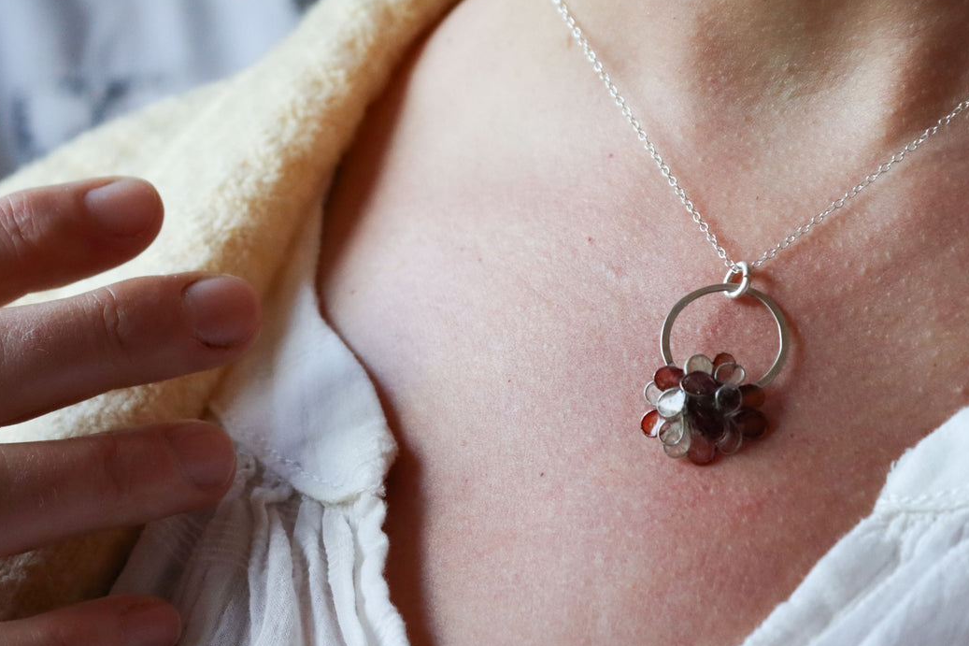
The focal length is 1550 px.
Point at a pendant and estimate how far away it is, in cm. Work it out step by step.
Location: (711, 386)
Edge pixels: (680, 458), (748, 266)
Size in pixels = sqrt((748 - 680)^2 + (458 - 266)^2) = 204 px
Real size: about 3.8 cm
Depth = focal length * real size / size in pixels = 1550 * 3.8 / 204 = 28.9 cm
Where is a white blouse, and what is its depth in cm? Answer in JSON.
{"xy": [876, 589], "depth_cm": 25.8}
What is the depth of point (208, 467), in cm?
29.8
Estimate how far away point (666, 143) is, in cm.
33.2
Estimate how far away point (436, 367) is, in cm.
31.5
